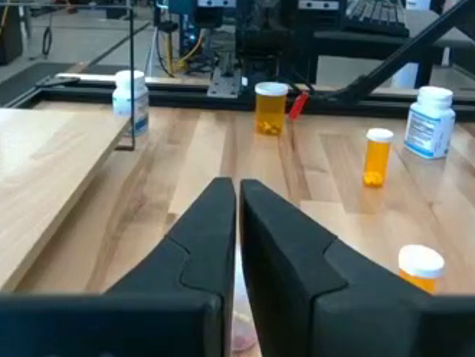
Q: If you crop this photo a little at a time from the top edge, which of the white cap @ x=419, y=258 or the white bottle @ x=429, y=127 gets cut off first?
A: The white bottle
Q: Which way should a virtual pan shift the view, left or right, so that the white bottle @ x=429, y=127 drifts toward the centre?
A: Right
